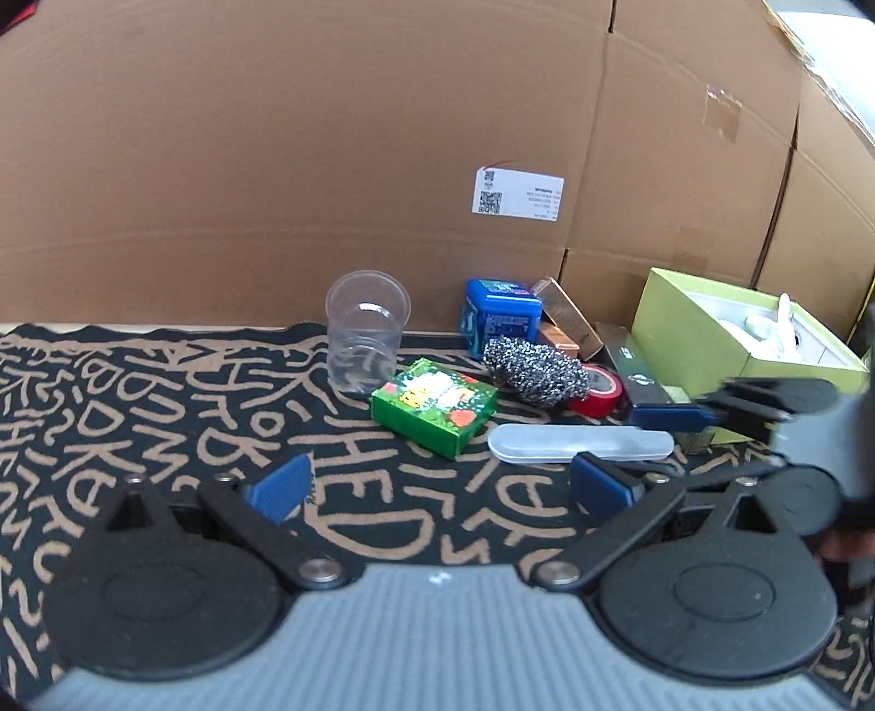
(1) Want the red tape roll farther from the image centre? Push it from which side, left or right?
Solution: left
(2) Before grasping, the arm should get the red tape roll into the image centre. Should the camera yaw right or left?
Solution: right
